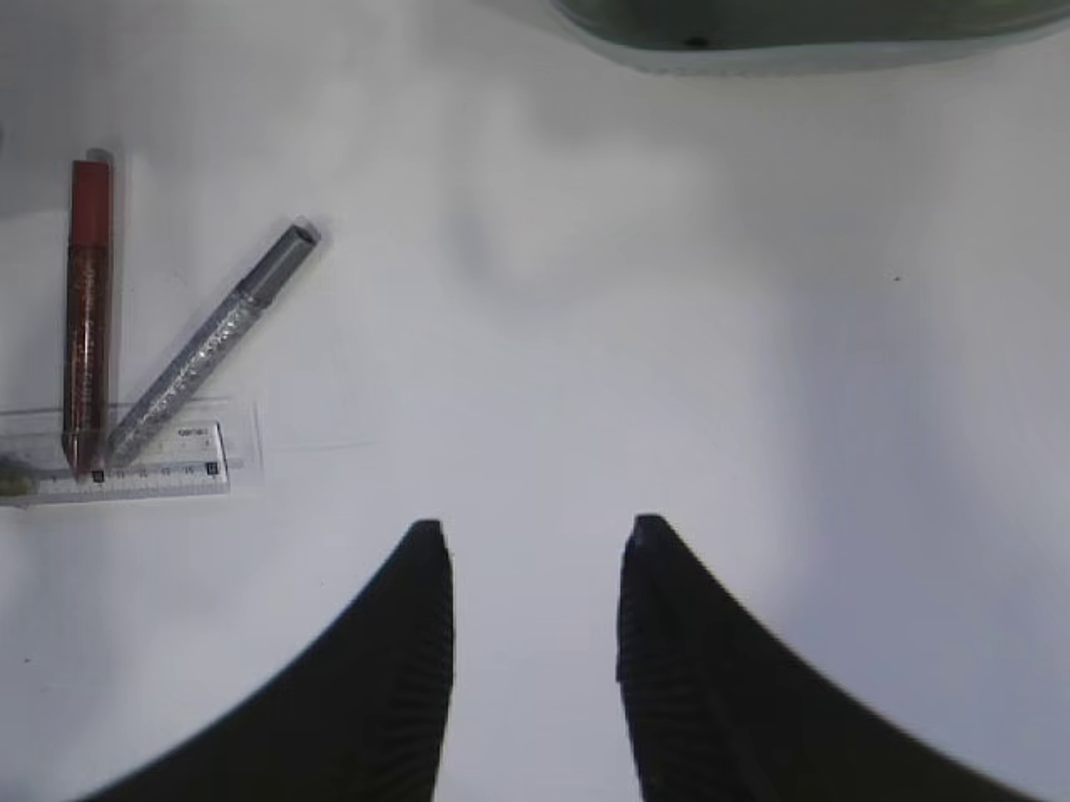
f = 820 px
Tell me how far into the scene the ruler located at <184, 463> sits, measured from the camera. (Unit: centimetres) It's about 32.7 centimetres away.
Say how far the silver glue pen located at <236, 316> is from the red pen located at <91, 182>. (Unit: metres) About 0.077 metres, straight-line.
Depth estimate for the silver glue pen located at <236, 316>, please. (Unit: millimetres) Estimated at 317 millimetres.
